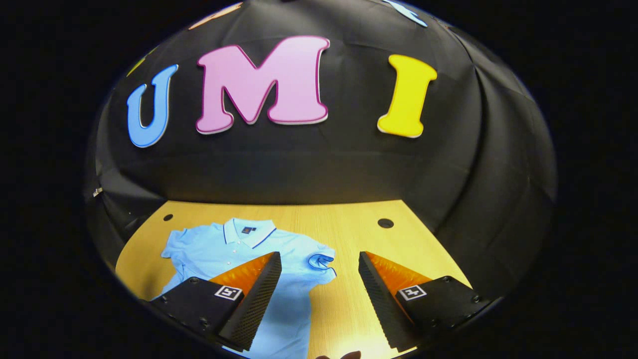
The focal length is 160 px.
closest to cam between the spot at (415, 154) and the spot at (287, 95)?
The spot at (287, 95) is nearer.
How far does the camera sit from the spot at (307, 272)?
Roughly 0.298 m.
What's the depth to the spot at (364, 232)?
Somewhere near 0.422 m.
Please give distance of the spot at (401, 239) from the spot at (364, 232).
Straight line: 0.113 m.
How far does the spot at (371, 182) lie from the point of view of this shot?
I'd estimate 0.525 m.
